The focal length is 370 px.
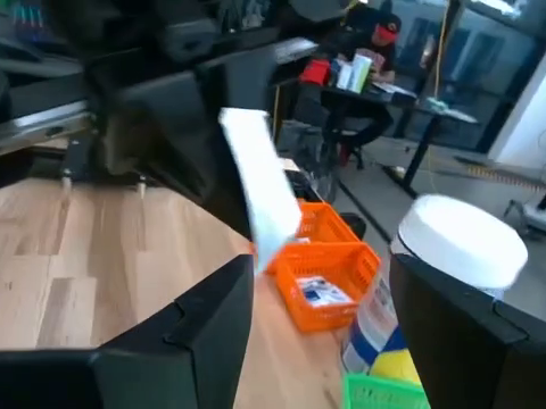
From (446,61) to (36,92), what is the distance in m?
4.547

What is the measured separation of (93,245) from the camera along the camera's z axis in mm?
482

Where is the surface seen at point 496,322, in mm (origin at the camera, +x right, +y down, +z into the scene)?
(40, 21, 63)

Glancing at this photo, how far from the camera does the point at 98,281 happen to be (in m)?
0.435

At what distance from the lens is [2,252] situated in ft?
1.426

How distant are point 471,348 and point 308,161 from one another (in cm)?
234.6

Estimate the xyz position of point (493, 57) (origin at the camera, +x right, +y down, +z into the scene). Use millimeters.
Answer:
(2494, -1670, 4017)

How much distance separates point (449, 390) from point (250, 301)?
0.051 meters

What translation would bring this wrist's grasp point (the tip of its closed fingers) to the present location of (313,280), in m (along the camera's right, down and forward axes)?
(0.042, 0.089, 0.413)

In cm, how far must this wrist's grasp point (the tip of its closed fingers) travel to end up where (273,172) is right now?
5.3

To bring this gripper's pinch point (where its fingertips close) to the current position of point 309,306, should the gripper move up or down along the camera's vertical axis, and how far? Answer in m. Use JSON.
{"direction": "down", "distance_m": 0.097}

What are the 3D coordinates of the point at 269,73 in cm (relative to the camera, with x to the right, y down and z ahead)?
(-0.2, -5.6, 15.6)

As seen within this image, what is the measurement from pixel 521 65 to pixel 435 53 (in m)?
1.280

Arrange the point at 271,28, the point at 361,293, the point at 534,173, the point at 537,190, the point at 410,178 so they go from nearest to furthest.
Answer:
the point at 271,28 → the point at 361,293 → the point at 410,178 → the point at 537,190 → the point at 534,173

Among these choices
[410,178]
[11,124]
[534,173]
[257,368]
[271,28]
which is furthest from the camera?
[534,173]

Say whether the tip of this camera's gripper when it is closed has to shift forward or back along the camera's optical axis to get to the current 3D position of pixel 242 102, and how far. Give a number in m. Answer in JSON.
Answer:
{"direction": "forward", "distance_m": 0.042}

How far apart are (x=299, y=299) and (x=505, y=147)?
500.1 cm

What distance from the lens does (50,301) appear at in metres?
0.395

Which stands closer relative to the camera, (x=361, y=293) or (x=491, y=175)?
(x=361, y=293)

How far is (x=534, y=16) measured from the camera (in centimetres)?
387.6

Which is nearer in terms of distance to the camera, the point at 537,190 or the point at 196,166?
the point at 196,166

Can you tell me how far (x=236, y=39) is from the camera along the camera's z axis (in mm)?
158

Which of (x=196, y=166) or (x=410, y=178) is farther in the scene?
(x=410, y=178)

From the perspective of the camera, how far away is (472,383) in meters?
0.065

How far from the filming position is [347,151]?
3.143 m

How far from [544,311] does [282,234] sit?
2.674 m

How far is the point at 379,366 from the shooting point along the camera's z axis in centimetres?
35.6
